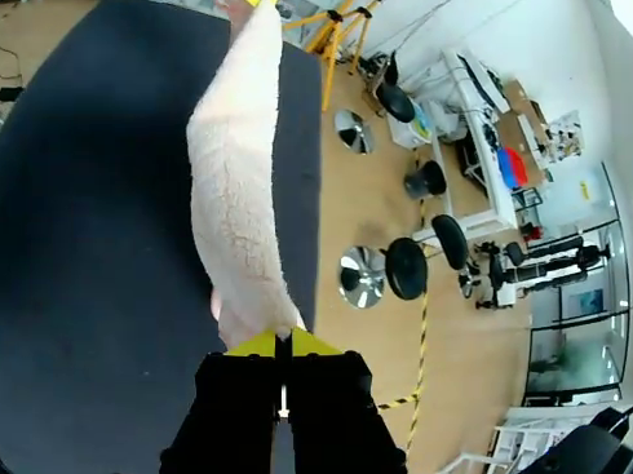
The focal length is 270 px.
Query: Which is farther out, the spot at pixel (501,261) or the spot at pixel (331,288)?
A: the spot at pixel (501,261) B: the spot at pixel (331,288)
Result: A: the spot at pixel (501,261)
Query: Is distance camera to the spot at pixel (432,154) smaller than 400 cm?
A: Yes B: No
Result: A: Yes
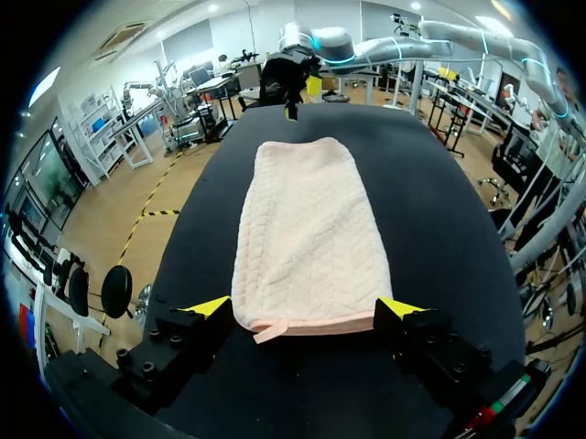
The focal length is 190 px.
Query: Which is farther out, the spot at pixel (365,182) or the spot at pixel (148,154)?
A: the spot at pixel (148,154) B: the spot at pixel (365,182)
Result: A: the spot at pixel (148,154)
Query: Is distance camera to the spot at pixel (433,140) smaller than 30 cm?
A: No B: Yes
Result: A: No
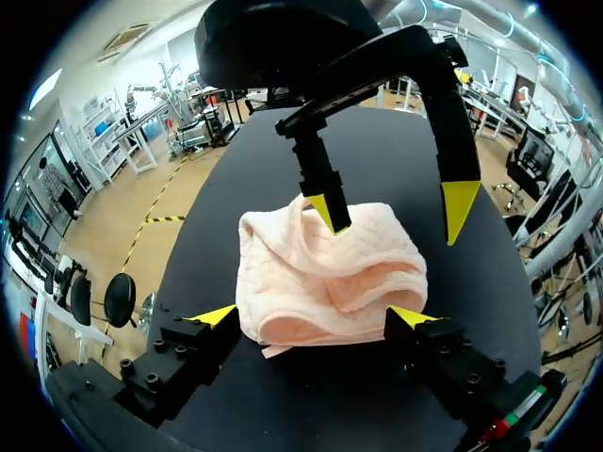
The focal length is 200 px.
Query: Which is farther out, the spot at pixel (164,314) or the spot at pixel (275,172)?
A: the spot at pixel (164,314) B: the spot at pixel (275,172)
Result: B: the spot at pixel (275,172)
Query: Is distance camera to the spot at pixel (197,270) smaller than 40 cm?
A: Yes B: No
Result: A: Yes
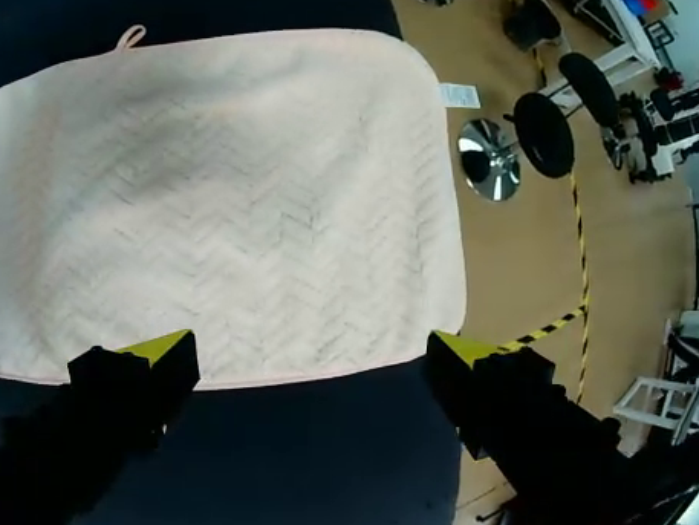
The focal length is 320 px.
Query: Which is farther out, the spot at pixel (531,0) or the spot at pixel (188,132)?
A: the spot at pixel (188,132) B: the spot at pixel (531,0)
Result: B: the spot at pixel (531,0)
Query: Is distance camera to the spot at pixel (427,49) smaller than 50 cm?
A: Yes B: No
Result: B: No
